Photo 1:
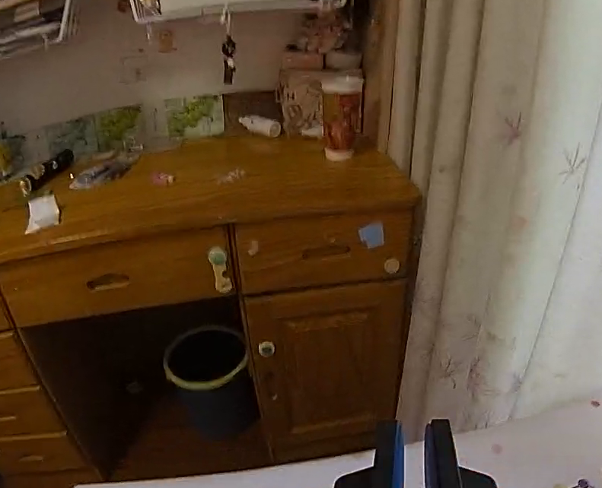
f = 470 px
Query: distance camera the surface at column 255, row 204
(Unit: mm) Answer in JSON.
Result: {"value_mm": 820}
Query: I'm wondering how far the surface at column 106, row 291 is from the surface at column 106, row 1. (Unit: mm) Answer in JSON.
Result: {"value_mm": 765}
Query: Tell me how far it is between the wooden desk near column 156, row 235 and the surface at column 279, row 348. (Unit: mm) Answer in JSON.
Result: {"value_mm": 354}
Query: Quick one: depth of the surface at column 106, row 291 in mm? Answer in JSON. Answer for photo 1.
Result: {"value_mm": 834}
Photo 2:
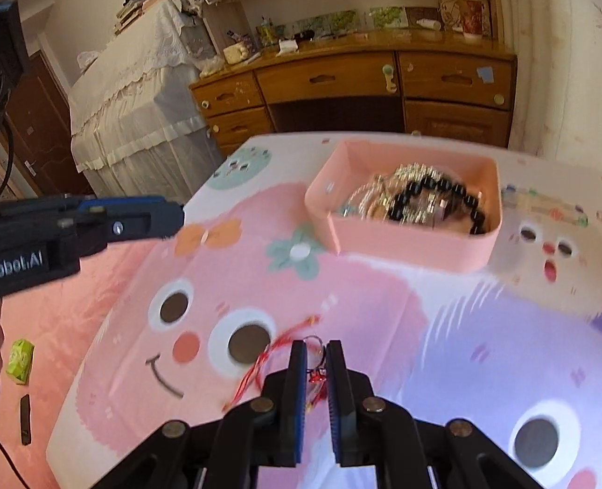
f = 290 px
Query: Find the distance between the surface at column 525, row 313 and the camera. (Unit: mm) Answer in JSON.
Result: {"value_mm": 173}
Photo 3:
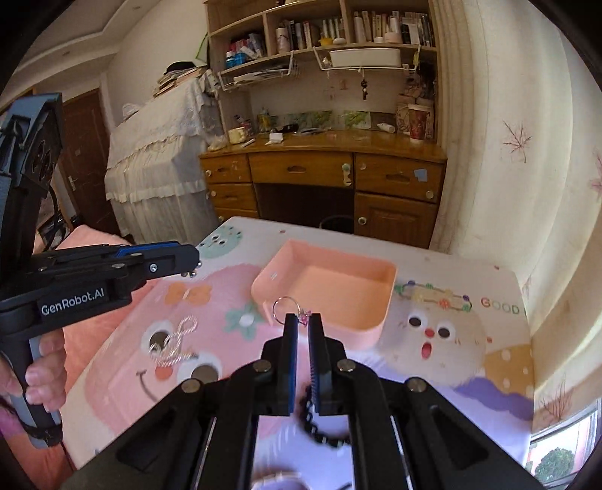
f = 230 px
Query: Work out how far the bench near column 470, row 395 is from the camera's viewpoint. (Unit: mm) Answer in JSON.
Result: {"value_mm": 180}
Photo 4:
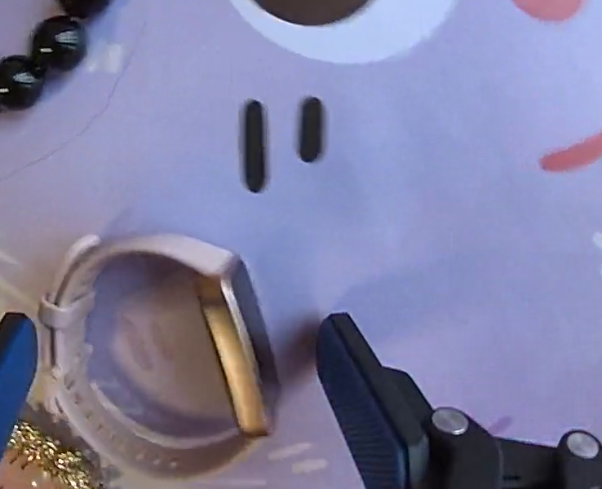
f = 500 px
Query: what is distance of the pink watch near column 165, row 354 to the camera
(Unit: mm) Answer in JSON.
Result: {"value_mm": 131}
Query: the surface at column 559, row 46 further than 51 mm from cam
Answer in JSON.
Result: {"value": true}
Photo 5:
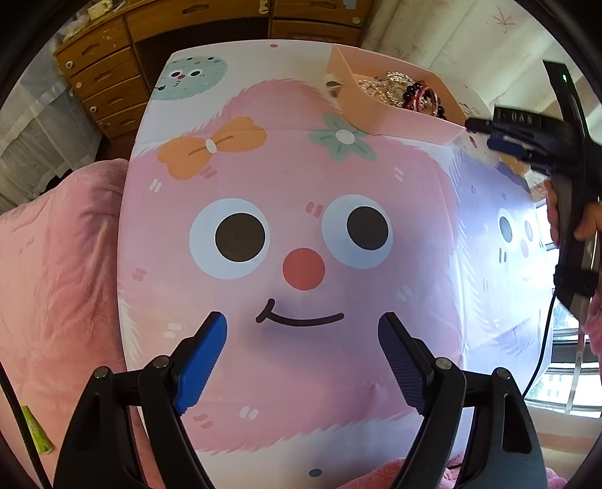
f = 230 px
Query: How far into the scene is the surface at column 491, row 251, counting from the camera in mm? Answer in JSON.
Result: {"value_mm": 224}
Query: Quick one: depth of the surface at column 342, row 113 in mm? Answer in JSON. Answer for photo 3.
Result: {"value_mm": 1130}
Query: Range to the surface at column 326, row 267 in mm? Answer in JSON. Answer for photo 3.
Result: {"value_mm": 371}
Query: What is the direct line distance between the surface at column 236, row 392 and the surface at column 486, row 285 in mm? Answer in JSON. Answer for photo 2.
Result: {"value_mm": 225}
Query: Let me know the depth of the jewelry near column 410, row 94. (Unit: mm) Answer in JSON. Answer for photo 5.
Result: {"value_mm": 210}
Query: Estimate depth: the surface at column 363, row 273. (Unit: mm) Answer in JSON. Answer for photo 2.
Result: {"value_mm": 247}
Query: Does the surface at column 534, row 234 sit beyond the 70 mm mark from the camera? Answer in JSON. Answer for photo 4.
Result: {"value": true}
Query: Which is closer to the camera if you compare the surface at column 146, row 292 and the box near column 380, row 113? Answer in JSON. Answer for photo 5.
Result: {"value": "surface at column 146, row 292"}
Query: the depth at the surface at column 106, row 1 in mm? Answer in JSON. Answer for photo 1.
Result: {"value_mm": 1038}
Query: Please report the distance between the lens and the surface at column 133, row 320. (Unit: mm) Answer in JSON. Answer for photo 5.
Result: {"value_mm": 157}
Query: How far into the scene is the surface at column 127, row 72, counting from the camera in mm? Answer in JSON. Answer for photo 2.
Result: {"value_mm": 1081}
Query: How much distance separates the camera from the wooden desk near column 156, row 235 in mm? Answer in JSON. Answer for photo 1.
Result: {"value_mm": 798}
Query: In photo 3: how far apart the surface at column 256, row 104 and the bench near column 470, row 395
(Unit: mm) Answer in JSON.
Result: {"value_mm": 1701}
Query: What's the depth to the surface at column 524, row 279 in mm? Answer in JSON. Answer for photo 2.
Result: {"value_mm": 191}
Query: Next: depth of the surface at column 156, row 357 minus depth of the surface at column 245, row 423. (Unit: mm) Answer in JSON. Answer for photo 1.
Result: {"value_mm": 214}
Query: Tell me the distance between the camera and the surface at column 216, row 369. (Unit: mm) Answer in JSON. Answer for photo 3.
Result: {"value_mm": 258}
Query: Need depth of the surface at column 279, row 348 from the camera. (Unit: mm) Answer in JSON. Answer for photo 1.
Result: {"value_mm": 960}
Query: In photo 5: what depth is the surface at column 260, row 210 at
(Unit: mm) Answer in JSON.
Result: {"value_mm": 192}
